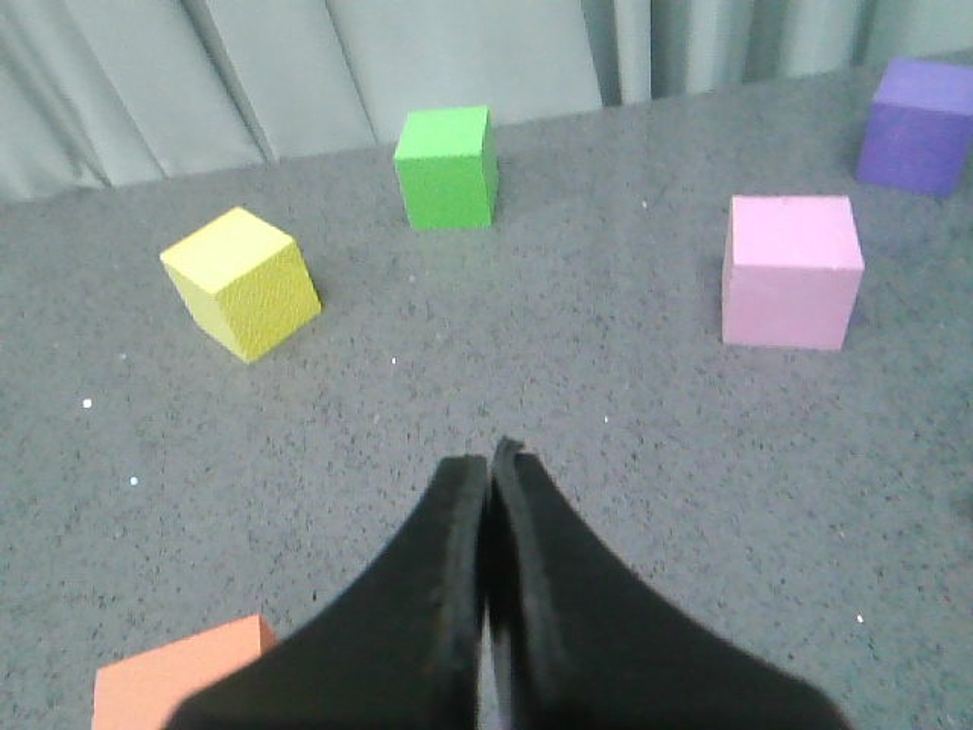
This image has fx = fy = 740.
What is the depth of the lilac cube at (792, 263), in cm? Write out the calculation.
Physical size ≈ 8.3 cm
Endpoints: (792, 196), (792, 345)
Apparent size = 345 − 196 = 149 px
Depth = focal length × physical size ÷ apparent size = 740 × 8.3 ÷ 149 = 41.2 cm
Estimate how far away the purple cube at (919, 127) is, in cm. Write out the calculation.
Physical size ≈ 8.4 cm
Endpoints: (907, 189), (933, 62)
Apparent size = √((933 − 907)² + (189 − 62)²) = 130 px
Depth = focal length × physical size ÷ apparent size = 740 × 8.4 ÷ 130 = 47.8 cm
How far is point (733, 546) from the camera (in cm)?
34.2
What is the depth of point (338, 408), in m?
0.43
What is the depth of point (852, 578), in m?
0.33
